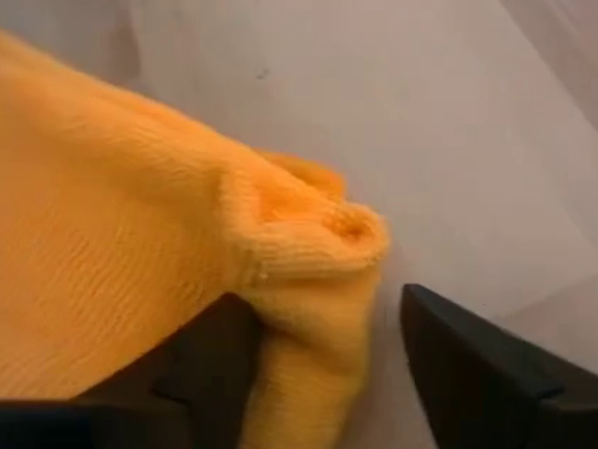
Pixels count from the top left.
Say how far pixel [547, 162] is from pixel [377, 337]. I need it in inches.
Straight line: 2.6 inches.
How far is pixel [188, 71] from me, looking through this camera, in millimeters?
131 millimeters from the camera.
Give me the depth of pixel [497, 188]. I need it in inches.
About 4.7 inches from the camera.
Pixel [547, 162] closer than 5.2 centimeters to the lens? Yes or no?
no
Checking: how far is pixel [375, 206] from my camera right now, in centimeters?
11.9 centimeters from the camera.
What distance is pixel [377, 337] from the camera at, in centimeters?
It's 10.8 centimeters away.
